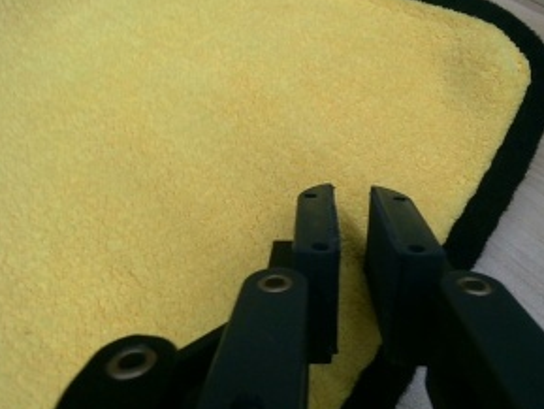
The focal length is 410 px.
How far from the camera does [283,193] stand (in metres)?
0.104

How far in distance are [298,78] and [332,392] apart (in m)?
0.094

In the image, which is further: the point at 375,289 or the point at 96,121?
the point at 96,121

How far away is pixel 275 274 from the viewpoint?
0.069m

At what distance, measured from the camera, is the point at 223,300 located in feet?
0.312

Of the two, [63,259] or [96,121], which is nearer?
[63,259]

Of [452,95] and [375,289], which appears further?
[452,95]

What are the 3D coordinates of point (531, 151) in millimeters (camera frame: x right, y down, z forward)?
(73, -15, 108)

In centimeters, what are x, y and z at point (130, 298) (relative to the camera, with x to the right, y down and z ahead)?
(-3.2, 2.1, 9.7)

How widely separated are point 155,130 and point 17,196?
0.127 ft

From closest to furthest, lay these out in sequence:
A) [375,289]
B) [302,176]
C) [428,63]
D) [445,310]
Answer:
[445,310] → [375,289] → [302,176] → [428,63]

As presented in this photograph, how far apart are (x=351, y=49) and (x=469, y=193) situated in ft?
0.226

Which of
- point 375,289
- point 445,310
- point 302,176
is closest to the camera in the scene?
point 445,310

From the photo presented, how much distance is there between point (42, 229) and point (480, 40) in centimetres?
13.8

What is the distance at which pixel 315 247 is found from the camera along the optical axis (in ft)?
0.241

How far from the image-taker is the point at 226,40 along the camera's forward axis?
15.0 centimetres

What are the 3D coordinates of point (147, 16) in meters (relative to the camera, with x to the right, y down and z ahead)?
(-0.047, -0.073, 0.164)

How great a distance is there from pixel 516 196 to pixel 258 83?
0.292 ft

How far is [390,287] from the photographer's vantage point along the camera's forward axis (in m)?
0.073

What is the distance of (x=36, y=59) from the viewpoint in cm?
15.2

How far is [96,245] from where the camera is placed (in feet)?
0.342

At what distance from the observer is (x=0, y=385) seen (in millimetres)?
90

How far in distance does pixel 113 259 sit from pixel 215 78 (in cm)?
6.7
